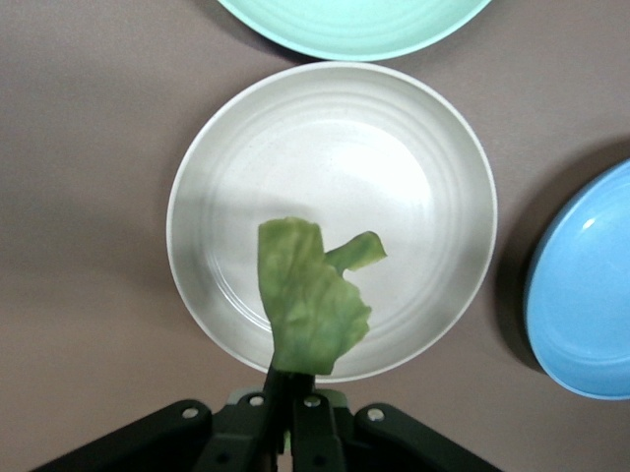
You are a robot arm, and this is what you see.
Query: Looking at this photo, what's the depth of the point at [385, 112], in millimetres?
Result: Approximately 216 millimetres.
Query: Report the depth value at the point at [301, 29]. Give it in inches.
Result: Approximately 7.8 inches.
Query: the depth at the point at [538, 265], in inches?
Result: Approximately 9.8 inches.
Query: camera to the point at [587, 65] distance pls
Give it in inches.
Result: Approximately 9.3 inches.
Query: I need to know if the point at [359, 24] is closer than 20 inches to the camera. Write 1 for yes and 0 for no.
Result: 1
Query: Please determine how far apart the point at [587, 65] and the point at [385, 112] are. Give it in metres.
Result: Approximately 0.137 metres.
